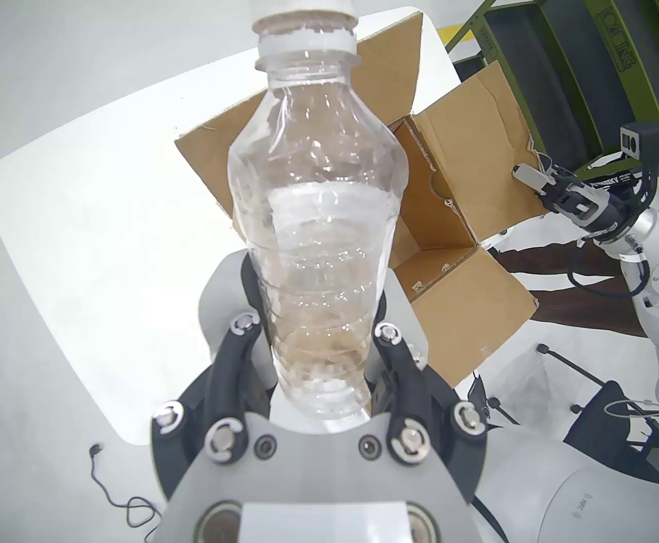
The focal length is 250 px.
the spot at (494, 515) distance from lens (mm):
361
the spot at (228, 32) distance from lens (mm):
1022
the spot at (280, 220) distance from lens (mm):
79
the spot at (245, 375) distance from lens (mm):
79
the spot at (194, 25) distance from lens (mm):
990
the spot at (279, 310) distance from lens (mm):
101
